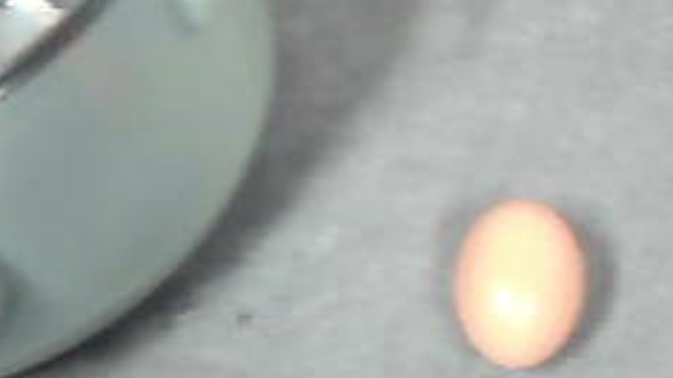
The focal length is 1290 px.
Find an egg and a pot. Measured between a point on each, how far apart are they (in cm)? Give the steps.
Egg: at (519, 284), depth ≈ 41.6 cm
Pot: at (50, 170), depth ≈ 37.7 cm
Offset in the image plane ≈ 14.2 cm
Depth offset = 41.6 − 37.7 = 3.9 cm
Distance = √(offset in the image plane² + depth offset²) = √(14.2² + 3.9²) = 14.7 cm
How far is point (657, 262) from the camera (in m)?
0.457
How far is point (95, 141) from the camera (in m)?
0.384
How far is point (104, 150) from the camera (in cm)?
38.9
